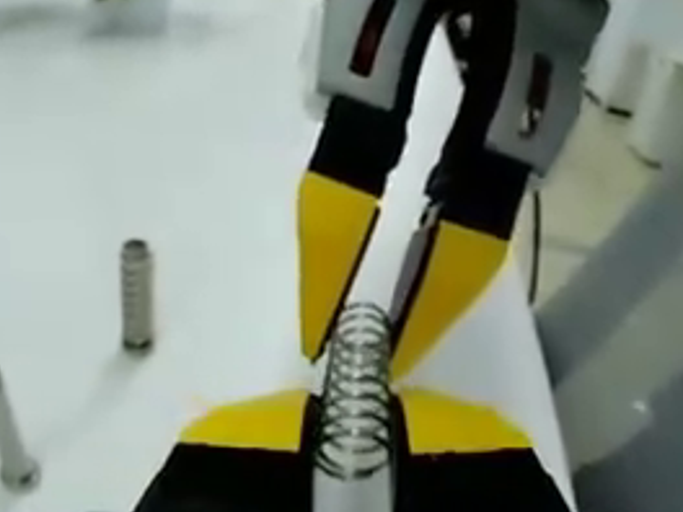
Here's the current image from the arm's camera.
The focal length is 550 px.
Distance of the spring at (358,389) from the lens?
Around 0.125 m.
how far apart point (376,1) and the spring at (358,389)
Around 0.102 m.
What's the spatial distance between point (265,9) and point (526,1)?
That's roughly 1.098 m.
